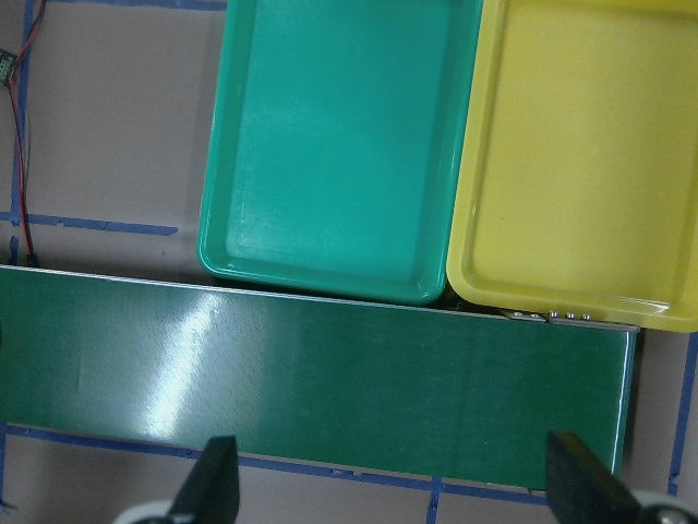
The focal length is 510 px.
Tell me the distance between the spot at pixel (67,331) and the spot at pixel (382,213). In inches, please. Round it. Answer: 13 inches
Is the spot at pixel (249,457) less than 40 inches out from the lens? Answer: yes
Depth estimate for the spot at pixel (419,146), please. In inches, please. Round it. Answer: 20 inches
How far is the spot at pixel (279,306) from me, looking through this camera in inches? Round it. Answer: 18 inches
Along the viewing direction, how far away is the spot at pixel (317,286) in inches? Round it. Answer: 20 inches
Any idea how far the spot at pixel (249,457) is from the spot at pixel (317,286) in inches? Round it. Answer: 8 inches
Length of the straight line joining the spot at pixel (279,306) and the spot at pixel (419,146) in inches? Round it. Answer: 8 inches
please estimate depth for the spot at pixel (673,488)
In inches, please. Round it. Answer: 20 inches
